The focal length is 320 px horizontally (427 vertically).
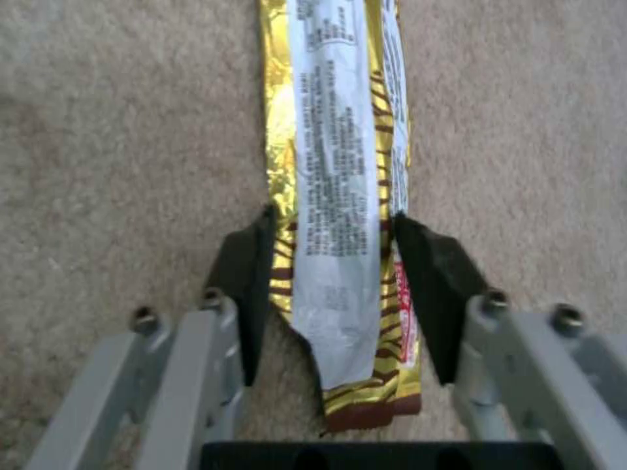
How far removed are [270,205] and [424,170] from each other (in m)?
0.075

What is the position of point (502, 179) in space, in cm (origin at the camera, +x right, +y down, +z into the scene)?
(11.0, -2.5, 18.4)

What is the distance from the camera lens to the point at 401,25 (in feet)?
0.513

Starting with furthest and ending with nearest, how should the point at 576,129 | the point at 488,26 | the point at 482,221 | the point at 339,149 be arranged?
the point at 576,129, the point at 488,26, the point at 482,221, the point at 339,149

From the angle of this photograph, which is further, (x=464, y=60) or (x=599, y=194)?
(x=599, y=194)

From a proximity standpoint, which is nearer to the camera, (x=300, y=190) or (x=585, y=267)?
(x=300, y=190)

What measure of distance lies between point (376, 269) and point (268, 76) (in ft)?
0.251

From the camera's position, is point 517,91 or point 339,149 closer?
point 339,149

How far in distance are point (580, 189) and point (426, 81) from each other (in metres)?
0.161

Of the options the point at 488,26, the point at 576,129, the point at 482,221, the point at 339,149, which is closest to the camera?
the point at 339,149

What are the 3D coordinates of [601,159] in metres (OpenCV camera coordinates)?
(0.238, -0.047, 0.260)

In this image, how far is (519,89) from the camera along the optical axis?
209mm

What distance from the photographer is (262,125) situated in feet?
0.444

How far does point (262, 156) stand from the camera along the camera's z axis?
13.4 centimetres

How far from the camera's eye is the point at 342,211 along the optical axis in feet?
0.422

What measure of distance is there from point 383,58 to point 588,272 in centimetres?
19.6

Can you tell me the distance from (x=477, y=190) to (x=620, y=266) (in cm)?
17.7

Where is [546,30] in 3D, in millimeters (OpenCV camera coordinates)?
(178, -118, 241)

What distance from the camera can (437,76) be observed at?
16.6cm

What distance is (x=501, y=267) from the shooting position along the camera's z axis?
0.173m

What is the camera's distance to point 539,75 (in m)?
0.225

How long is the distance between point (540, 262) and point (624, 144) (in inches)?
7.42

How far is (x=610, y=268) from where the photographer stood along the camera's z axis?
24.0 cm
